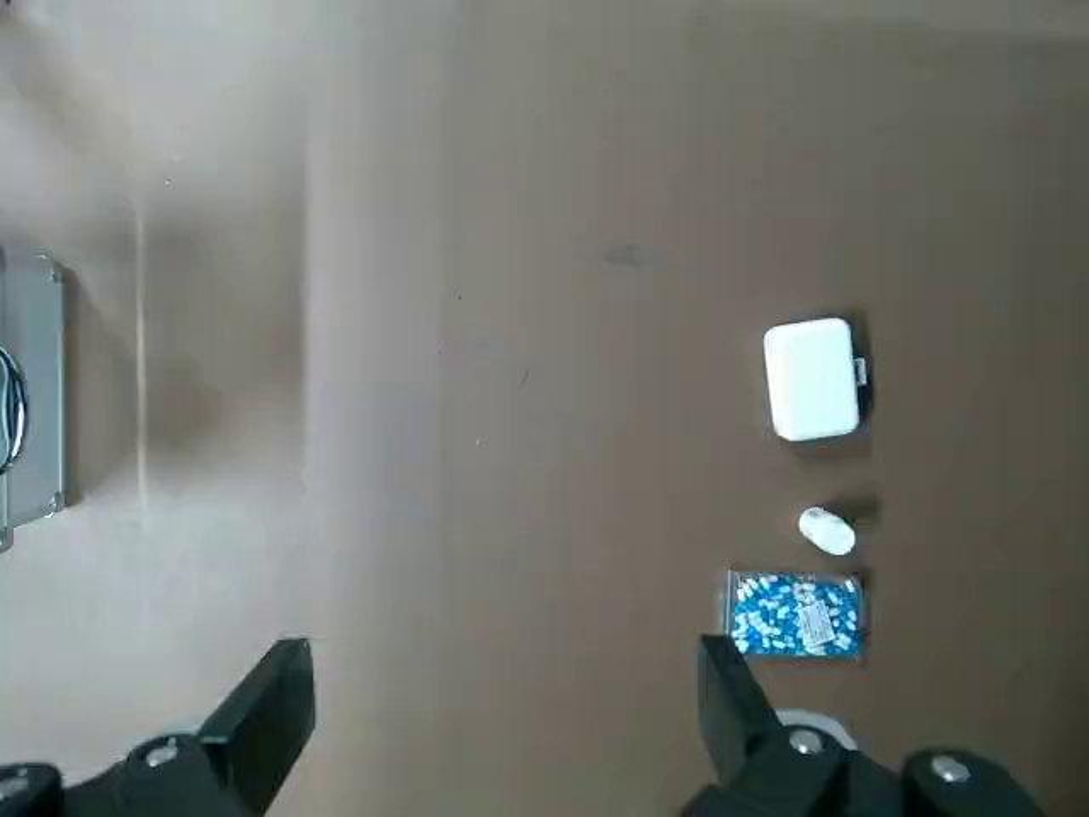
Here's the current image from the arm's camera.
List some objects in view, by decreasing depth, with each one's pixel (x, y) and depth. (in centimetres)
- blue and white packet: [764, 613]; 64.8 cm
- small white oval object: [821, 526]; 61.4 cm
- white square box: [812, 378]; 60.5 cm
- gray metal box: [31, 285]; 59.1 cm

